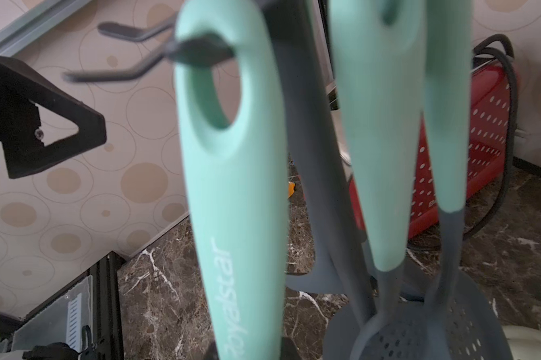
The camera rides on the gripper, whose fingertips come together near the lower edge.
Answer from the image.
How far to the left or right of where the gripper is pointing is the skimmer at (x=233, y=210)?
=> 4 mm left
